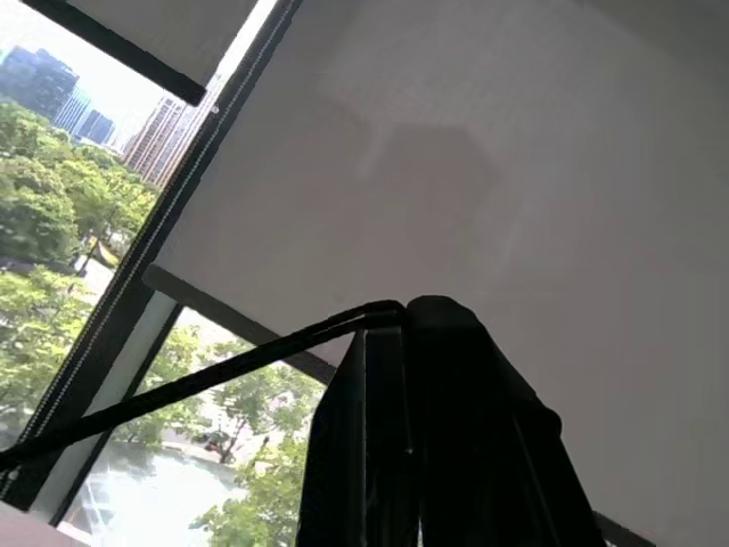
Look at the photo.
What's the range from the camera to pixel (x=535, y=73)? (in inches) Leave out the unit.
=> 20.2
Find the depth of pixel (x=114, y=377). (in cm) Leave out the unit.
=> 59.3
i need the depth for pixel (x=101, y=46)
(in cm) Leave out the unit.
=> 48.1
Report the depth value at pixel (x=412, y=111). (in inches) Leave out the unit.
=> 20.5
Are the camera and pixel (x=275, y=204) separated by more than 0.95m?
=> No
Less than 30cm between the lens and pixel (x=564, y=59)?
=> No
